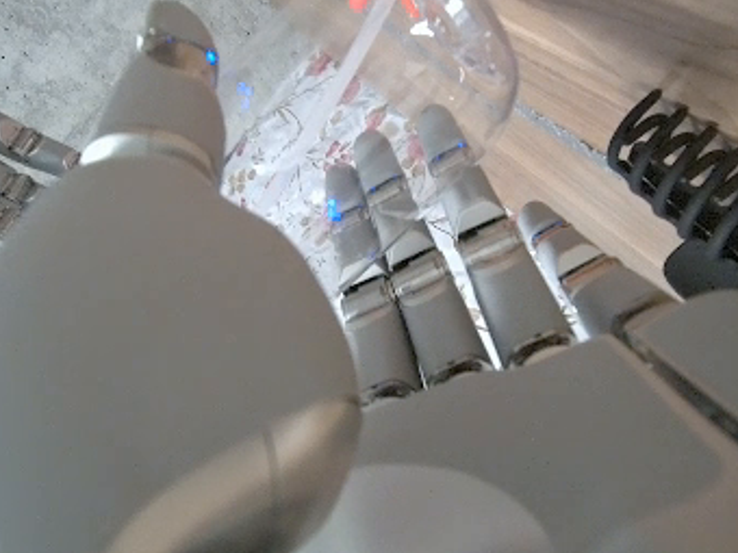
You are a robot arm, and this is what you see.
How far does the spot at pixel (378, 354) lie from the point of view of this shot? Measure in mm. roughly 114 mm
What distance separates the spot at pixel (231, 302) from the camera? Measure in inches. roughly 2.0 in
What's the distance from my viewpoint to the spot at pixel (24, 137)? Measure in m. roughly 0.266 m
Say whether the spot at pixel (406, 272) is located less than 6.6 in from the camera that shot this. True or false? true
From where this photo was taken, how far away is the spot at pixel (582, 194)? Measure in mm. roughly 343 mm
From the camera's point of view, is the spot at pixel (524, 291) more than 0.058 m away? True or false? true
